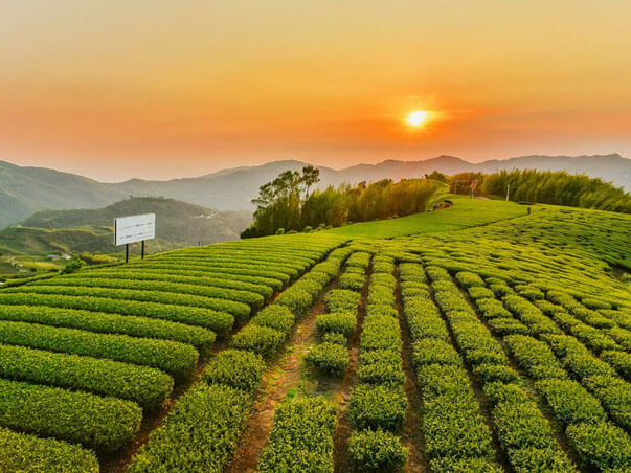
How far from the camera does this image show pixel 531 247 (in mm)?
23532

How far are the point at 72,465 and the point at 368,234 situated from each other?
25.9 m

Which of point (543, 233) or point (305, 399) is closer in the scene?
point (305, 399)

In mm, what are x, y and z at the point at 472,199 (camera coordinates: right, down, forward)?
(26570, -6253, 54244)

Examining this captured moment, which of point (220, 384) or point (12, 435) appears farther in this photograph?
point (220, 384)

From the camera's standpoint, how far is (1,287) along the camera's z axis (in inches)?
518

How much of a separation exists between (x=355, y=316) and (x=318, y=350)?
2124 mm

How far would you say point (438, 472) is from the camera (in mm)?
4629

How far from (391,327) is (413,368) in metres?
1.32

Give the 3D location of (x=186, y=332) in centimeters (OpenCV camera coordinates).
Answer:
(-301, 225, 780)

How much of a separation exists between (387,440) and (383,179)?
5827cm

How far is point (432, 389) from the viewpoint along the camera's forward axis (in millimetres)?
6333

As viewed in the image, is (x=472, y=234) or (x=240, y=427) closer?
(x=240, y=427)

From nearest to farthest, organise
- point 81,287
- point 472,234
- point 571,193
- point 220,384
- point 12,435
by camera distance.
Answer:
point 12,435
point 220,384
point 81,287
point 472,234
point 571,193

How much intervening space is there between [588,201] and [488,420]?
61.1 meters

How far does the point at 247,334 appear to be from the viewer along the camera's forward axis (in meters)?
8.04

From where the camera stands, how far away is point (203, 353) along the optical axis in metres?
7.75

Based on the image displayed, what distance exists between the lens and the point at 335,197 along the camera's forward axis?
46425 mm

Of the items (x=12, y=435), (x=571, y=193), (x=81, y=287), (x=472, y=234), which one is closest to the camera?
(x=12, y=435)

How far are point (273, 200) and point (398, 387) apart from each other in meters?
44.2

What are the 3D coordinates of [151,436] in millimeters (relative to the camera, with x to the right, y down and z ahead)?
(-2477, 3035, 5047)

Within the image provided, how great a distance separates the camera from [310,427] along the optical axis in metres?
5.29

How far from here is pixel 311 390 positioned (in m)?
6.79
